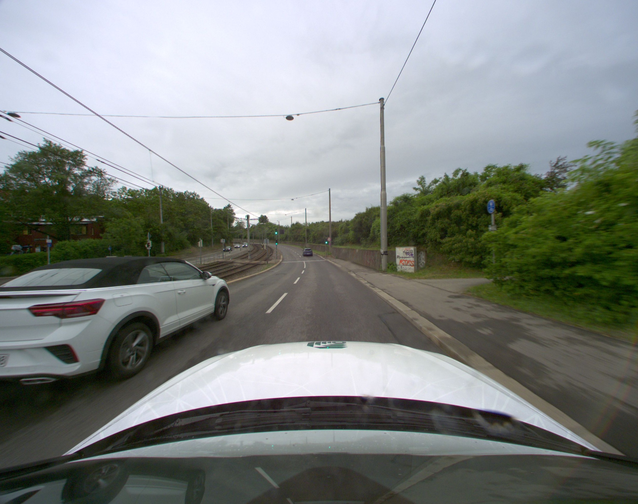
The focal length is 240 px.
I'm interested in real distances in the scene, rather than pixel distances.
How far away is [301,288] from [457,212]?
29.4ft

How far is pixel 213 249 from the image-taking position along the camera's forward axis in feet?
212

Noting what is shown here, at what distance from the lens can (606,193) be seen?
191 inches

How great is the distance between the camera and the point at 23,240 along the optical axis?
133 ft

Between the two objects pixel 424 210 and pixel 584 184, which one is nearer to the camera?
pixel 584 184

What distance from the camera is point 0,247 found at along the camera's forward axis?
2752cm

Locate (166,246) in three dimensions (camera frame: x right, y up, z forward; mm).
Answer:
(-27543, 719, 41939)

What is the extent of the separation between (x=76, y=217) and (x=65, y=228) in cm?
368

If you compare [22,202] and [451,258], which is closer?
[451,258]

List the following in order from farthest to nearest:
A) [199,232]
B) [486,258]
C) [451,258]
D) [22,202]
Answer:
1. [199,232]
2. [22,202]
3. [451,258]
4. [486,258]

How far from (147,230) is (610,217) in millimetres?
46308

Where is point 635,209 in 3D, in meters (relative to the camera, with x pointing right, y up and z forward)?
(5.93, 0.77, 4.53)

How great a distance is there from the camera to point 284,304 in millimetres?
7007

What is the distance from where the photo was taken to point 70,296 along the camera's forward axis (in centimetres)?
242

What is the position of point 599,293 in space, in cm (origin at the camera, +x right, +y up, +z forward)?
(482, -74, 417)

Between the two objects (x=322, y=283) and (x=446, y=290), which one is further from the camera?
(x=322, y=283)

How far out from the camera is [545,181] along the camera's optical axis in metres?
13.0

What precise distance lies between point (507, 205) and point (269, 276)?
1370cm

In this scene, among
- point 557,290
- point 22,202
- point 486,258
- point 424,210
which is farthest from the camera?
point 22,202

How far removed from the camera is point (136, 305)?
123 inches

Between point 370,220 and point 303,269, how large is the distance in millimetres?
9126

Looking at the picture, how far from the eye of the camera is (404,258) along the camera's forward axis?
1443 cm

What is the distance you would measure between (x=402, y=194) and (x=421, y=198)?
1.35 metres
